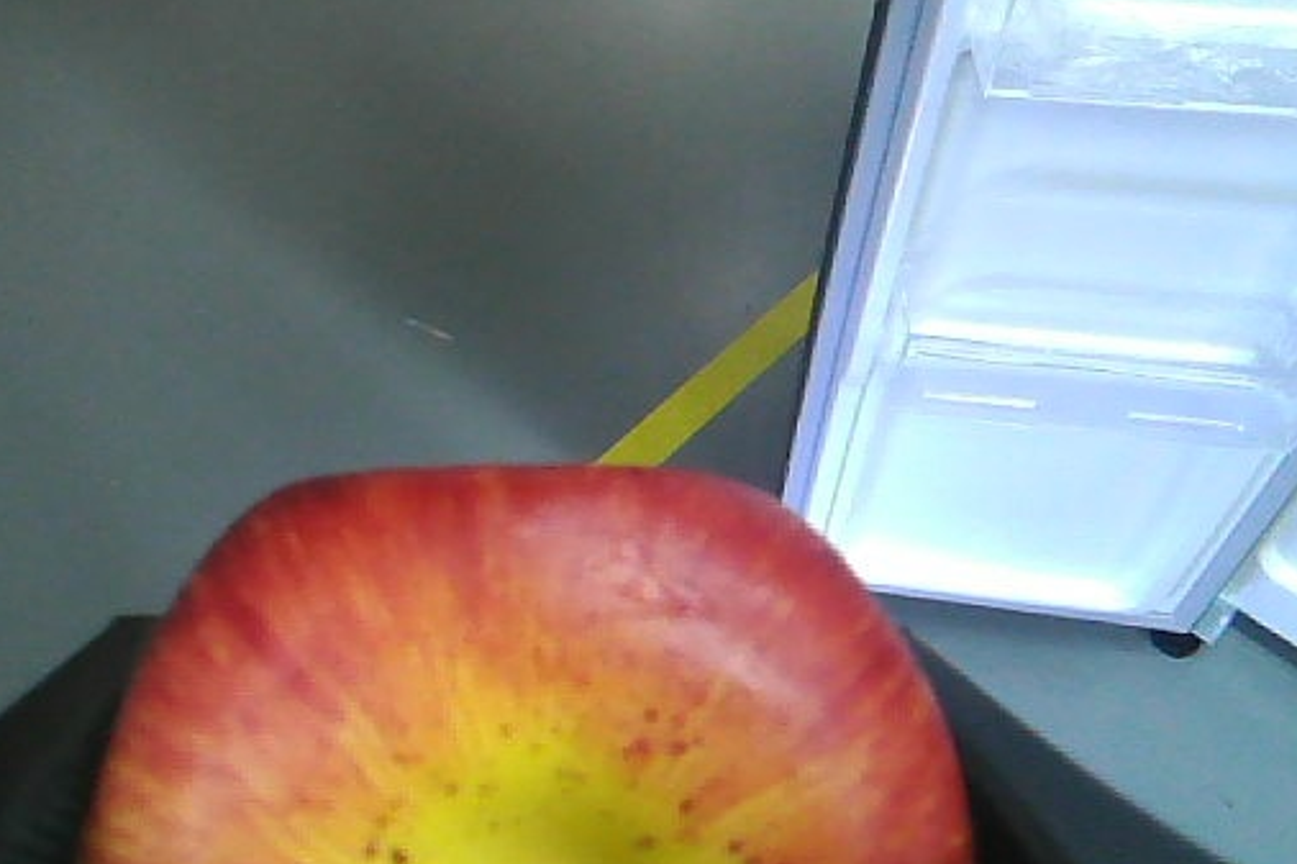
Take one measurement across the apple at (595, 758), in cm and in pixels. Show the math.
Actual span: about 5.9 cm
Edge pixels: (106, 758), (954, 758)
Span in the image = 954 - 106 = 848 px
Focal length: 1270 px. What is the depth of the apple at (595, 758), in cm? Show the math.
Distance = focal length * actual span / span in the image = 1270 * 5.9 / 848 = 8.8 cm
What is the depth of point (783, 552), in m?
0.095
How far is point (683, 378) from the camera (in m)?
1.436
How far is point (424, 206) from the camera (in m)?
1.641
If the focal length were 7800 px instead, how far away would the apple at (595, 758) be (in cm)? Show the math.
Distance = focal length * actual span / span in the image = 7800 * 5.9 / 848 = 54.3 cm
